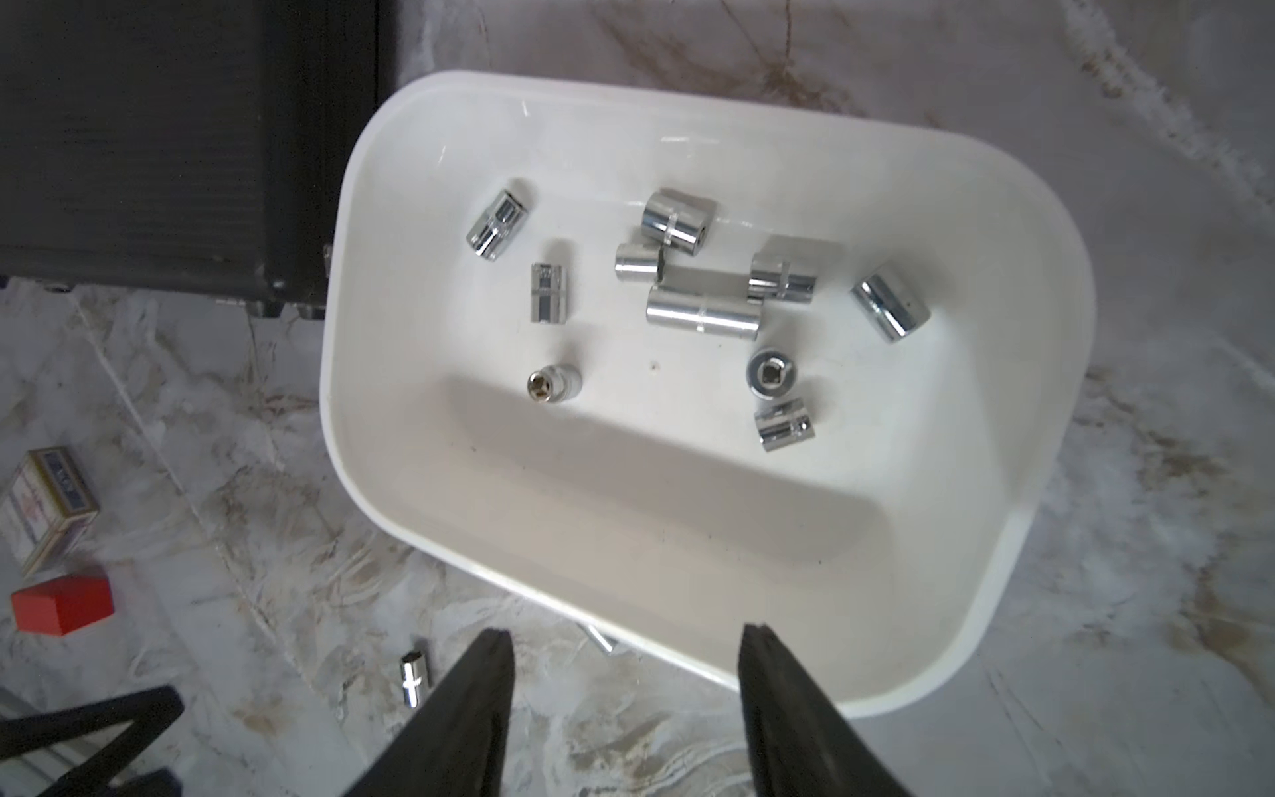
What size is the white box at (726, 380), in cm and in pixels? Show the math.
Actual span ≈ 24.4 cm
Edge pixels: (331, 280), (1053, 463)
Apparent span = √((1053 − 331)² + (463 − 280)²) = 745 px
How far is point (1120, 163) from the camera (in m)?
0.16
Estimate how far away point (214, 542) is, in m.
0.32
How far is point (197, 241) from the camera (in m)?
0.20
